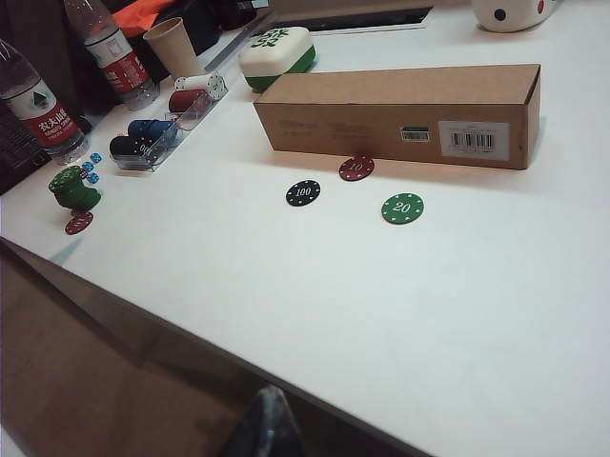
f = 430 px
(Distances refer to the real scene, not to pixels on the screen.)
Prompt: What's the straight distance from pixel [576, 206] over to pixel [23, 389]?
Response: roughly 1569 mm

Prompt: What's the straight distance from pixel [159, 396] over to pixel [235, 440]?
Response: roughly 1215 mm

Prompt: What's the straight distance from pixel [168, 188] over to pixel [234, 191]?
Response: roughly 110 mm

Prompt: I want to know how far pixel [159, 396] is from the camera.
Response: roughly 1157 mm

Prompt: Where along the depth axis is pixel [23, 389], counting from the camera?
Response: roughly 1338 mm

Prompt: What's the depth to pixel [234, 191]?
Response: roughly 509 mm

